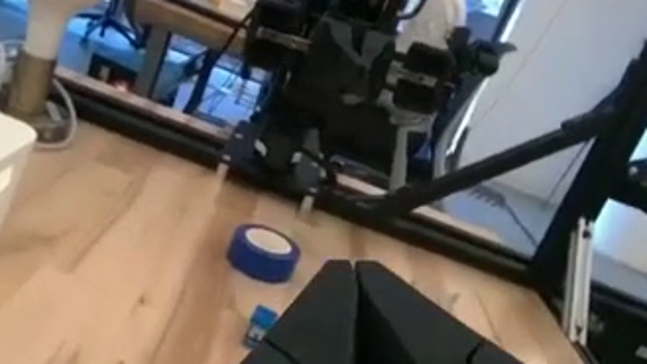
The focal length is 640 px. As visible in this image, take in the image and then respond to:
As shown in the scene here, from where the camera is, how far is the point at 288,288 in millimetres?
552

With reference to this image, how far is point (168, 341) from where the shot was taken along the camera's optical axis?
416 mm

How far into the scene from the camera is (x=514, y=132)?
440.0 centimetres

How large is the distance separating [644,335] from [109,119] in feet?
2.333

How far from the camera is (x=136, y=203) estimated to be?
58.8cm

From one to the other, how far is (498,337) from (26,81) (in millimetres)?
534

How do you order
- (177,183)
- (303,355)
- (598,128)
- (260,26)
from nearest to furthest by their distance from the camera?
(303,355) < (260,26) < (177,183) < (598,128)

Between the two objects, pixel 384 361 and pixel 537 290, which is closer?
pixel 384 361

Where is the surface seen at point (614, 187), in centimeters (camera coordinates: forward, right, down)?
(76.2, 34.2, 0.7)

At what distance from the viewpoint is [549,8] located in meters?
4.246

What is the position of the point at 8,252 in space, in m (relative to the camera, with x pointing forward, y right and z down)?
(0.437, -0.221, 0.050)

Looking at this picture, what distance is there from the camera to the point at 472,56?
6.347ft

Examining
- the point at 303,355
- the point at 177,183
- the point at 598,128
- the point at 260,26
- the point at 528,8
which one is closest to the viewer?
the point at 303,355

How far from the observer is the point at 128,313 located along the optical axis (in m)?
0.427

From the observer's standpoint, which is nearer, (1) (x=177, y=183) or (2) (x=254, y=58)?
(2) (x=254, y=58)

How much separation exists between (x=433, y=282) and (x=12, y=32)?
11.758ft

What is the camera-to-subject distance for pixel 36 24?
0.608 meters

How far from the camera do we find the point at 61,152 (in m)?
0.633

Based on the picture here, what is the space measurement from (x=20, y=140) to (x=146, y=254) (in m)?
0.133

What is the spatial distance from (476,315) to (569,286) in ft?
0.513

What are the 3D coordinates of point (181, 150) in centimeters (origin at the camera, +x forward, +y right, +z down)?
(75.4, -16.9, -3.7)

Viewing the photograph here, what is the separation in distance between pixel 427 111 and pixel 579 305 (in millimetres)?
304
